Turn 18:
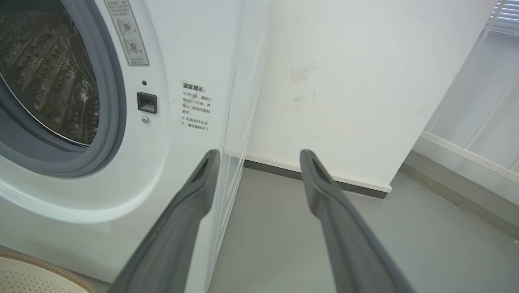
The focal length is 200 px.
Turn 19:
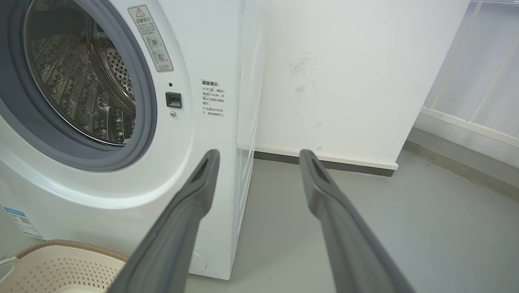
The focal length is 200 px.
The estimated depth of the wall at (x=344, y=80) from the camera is 82.9 cm.
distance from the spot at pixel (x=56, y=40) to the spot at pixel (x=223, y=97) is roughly 60.9 cm
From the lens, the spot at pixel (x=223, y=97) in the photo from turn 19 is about 27.3 cm away.
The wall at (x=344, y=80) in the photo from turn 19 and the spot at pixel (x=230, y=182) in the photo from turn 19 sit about 70.5 cm from each other.
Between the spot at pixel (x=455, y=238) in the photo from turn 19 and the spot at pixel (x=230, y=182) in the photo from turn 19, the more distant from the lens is the spot at pixel (x=455, y=238) in the photo from turn 19.
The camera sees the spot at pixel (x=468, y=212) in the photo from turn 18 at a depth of 101.5 cm.
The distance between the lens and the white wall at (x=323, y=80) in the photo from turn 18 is 77.4 cm.
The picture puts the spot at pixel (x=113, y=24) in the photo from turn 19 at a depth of 25.5 cm.
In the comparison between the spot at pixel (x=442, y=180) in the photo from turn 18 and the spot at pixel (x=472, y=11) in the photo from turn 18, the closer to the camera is the spot at pixel (x=472, y=11) in the photo from turn 18.
